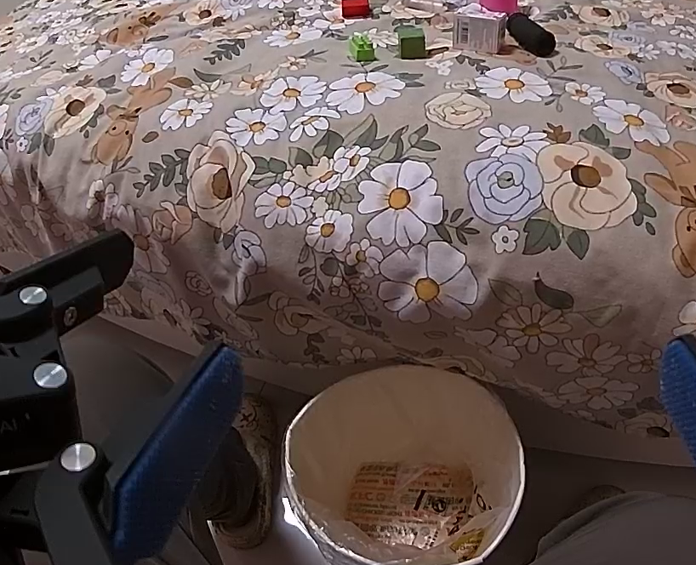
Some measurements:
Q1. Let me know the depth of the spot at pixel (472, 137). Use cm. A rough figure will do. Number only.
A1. 42

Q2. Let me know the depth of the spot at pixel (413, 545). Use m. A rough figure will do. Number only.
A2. 0.69

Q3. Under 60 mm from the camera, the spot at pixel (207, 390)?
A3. Nope

